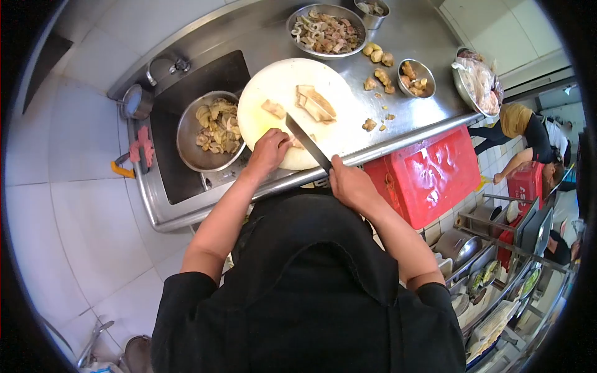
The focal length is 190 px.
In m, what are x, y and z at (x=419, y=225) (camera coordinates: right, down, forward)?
(0.668, 0.275, 0.888)

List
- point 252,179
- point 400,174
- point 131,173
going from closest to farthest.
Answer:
point 252,179 < point 131,173 < point 400,174

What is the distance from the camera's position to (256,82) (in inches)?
21.69

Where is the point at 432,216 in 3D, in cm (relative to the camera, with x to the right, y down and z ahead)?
(76.3, 23.1, 88.5)

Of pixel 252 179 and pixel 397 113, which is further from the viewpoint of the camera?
pixel 397 113

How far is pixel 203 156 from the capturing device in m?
0.853

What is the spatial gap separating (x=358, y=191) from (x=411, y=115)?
48.4cm

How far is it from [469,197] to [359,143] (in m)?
1.735

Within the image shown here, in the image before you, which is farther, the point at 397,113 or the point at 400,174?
the point at 400,174

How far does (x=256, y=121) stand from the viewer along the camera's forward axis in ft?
1.844

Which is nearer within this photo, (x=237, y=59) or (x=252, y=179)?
(x=252, y=179)

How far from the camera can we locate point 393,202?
3.142 ft

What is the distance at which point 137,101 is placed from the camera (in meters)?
0.540

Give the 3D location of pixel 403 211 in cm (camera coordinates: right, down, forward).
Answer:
(57.3, 19.2, 93.4)

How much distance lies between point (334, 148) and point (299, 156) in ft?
0.399

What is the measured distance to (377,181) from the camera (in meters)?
1.081

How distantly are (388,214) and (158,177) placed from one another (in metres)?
0.847

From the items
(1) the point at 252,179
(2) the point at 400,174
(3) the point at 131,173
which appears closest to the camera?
(1) the point at 252,179

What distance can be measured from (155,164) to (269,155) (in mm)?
578

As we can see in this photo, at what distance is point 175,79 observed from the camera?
0.619 meters

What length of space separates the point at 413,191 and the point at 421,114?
424mm

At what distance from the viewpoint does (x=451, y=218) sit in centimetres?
141.9

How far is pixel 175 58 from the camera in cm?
54.4
